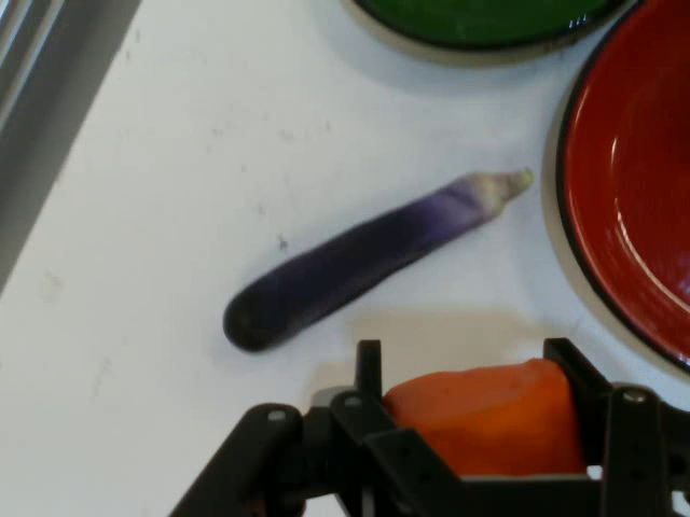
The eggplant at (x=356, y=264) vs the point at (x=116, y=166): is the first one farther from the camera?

no

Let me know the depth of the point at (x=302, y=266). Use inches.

15.0

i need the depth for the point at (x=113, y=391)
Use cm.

45.3

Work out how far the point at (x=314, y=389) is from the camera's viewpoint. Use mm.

411

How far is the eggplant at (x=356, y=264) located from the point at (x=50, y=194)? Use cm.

25.7

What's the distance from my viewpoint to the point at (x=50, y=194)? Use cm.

48.8

